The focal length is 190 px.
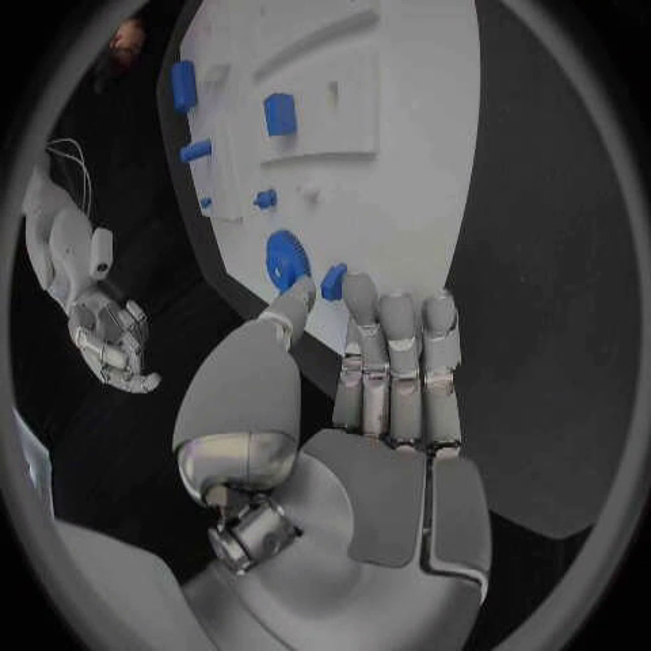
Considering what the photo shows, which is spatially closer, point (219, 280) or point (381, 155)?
point (381, 155)

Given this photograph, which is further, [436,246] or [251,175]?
[251,175]

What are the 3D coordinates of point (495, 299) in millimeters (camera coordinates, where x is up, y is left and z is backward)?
(14, -105, -89)

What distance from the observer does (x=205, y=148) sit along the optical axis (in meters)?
0.146

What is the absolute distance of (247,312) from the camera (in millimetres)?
396

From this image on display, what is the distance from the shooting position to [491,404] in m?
0.121

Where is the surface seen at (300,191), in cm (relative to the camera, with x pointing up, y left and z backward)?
(7.6, 2.1, -11.8)

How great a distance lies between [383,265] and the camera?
12.7cm

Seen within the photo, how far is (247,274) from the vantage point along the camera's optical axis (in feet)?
0.922

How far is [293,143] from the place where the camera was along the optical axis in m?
0.106

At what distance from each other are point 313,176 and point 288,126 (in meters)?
0.037

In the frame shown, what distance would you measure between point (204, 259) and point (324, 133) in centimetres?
53.1

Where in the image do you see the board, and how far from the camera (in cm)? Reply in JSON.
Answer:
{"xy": [407, 163], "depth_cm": 8.2}

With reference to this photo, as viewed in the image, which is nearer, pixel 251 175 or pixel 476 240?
pixel 476 240

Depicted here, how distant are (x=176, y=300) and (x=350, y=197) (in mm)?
1445

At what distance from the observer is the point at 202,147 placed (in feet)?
0.471

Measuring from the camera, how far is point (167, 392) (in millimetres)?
615

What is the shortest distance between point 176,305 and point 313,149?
4.604 feet
